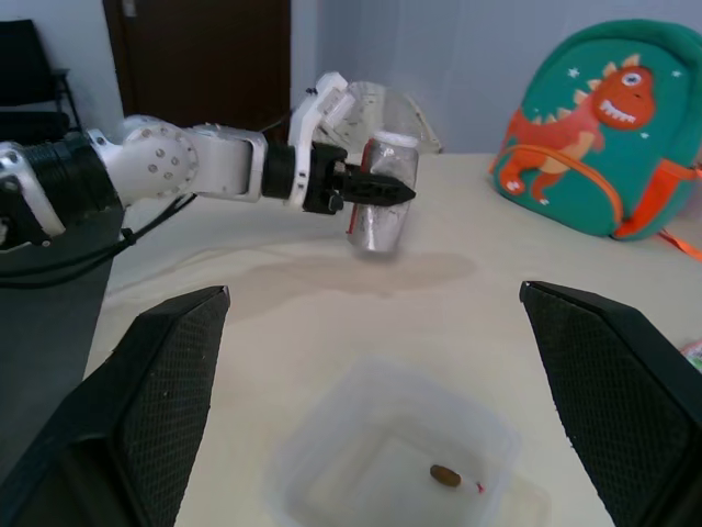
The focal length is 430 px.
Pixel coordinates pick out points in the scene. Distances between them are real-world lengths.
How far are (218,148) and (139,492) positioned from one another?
12.81 inches

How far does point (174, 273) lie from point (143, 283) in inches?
1.20

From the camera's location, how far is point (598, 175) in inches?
22.42

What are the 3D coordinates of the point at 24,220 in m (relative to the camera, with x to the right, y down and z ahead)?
(-0.216, -0.029, 0.289)

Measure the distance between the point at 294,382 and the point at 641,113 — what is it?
0.544m

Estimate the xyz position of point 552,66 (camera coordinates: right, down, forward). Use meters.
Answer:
(0.297, -0.288, 0.635)

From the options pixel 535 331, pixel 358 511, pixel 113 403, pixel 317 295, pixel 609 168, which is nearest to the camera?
pixel 113 403

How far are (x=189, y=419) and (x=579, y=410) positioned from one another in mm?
70

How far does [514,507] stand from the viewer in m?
0.255

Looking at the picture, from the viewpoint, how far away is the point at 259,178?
0.373m

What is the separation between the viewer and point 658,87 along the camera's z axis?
0.540m

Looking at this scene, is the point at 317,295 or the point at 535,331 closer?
the point at 535,331

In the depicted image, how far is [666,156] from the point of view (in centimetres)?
52.6

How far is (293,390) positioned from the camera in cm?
31.6

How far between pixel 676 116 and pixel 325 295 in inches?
18.80

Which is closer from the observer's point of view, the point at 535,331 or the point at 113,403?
the point at 113,403

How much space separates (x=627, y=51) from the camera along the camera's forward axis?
1.889ft

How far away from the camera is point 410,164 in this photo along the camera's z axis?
0.416 m

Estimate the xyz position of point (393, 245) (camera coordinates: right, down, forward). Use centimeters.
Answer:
(4.6, -1.9, 44.9)

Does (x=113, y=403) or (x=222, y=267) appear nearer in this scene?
(x=113, y=403)

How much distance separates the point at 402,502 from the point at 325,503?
0.045 m

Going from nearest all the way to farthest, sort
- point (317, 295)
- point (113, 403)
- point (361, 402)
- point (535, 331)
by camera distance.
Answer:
point (113, 403)
point (535, 331)
point (361, 402)
point (317, 295)

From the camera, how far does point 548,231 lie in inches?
23.29
